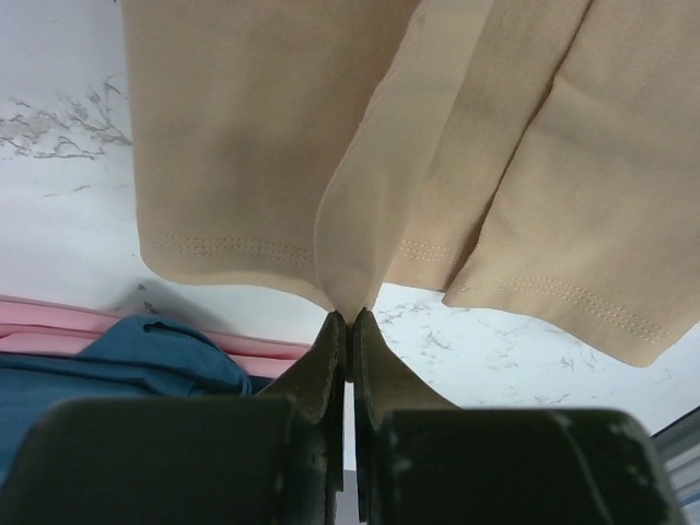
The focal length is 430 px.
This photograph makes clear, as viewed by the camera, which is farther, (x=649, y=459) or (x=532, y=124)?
(x=532, y=124)

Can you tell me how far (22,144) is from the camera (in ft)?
0.506

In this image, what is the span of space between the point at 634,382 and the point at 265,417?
0.282 m

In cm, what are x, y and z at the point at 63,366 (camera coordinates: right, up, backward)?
(-14.6, -5.1, -21.2)

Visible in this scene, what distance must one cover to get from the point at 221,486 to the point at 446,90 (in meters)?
0.131

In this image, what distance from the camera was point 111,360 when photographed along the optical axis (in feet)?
0.703

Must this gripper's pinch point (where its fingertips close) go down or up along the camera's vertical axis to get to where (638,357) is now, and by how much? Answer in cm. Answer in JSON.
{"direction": "down", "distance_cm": 2.2}

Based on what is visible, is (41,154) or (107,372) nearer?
(41,154)

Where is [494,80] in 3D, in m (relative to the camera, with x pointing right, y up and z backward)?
(0.043, 0.057, -0.133)

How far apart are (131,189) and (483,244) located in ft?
0.465

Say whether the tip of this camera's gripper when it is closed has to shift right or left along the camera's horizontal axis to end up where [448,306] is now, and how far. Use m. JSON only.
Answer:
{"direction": "right", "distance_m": 0.047}

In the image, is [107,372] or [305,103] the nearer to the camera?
[305,103]

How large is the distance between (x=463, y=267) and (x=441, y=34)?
0.310 feet

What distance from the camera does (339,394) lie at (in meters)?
0.078

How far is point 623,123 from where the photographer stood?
0.460 feet

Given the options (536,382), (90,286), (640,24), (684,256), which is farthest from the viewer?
(536,382)

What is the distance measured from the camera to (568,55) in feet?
0.417

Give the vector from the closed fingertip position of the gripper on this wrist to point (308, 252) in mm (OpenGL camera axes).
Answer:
(-18, 24, -29)

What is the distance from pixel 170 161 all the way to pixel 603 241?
17.0cm

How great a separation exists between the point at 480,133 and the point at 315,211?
6.6 centimetres

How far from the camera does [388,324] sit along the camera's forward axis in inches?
8.58

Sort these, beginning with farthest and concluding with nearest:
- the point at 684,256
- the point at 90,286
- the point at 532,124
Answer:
the point at 90,286 > the point at 684,256 > the point at 532,124

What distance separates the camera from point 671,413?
10.83 inches

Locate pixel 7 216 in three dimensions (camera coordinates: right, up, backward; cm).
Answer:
(-14.6, 2.0, -17.8)

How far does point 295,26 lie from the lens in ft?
0.409

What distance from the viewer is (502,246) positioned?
177 mm

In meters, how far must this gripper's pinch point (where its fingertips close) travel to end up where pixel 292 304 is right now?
0.067
